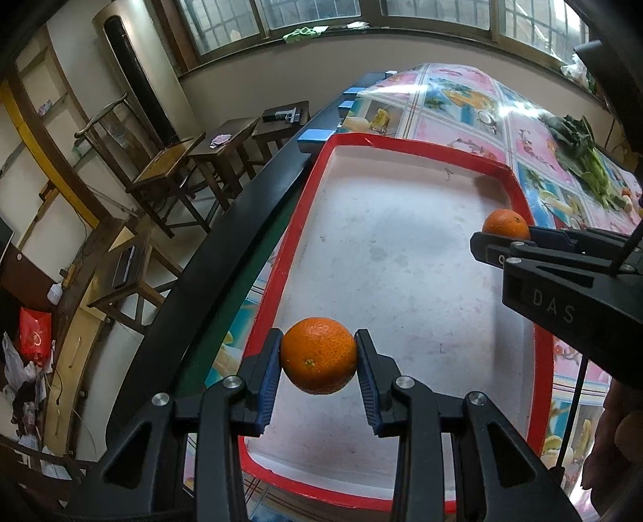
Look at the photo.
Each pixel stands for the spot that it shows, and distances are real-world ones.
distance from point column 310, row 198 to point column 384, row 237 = 6.7 cm
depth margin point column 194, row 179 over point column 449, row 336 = 138.0 cm
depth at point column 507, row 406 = 11.2 cm
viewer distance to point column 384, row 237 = 18.7 cm
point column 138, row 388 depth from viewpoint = 16.6 cm
